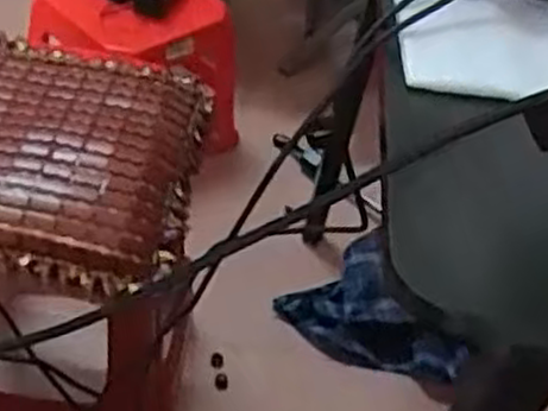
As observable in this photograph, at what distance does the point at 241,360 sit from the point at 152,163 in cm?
52.0

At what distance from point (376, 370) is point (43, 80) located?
659mm

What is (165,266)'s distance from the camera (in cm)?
86.3

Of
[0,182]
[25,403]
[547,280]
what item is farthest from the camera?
[25,403]

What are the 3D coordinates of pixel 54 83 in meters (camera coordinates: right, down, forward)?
(-0.240, -0.132, 0.964)

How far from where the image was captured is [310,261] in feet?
4.890

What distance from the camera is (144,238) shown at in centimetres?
85.7

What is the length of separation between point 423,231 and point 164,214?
1.266 ft

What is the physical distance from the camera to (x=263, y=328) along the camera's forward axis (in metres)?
1.380

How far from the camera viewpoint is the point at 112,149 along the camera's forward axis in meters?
0.895

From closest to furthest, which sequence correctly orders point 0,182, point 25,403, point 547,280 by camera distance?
point 547,280, point 0,182, point 25,403

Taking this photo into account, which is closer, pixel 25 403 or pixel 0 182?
pixel 0 182

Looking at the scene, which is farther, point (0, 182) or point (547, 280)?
point (0, 182)

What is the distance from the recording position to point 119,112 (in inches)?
37.08

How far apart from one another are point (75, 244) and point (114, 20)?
666 millimetres

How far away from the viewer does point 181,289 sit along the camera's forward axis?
0.853 m

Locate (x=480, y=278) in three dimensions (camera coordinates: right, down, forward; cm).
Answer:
(12.0, 4.3, 55.1)

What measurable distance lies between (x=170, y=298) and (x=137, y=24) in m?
0.698

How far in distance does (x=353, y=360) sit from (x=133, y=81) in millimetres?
578

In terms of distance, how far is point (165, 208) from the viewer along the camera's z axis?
0.874 m

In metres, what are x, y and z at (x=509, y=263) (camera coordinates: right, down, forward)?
(0.136, 0.033, 0.548)

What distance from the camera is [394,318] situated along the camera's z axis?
1340 millimetres
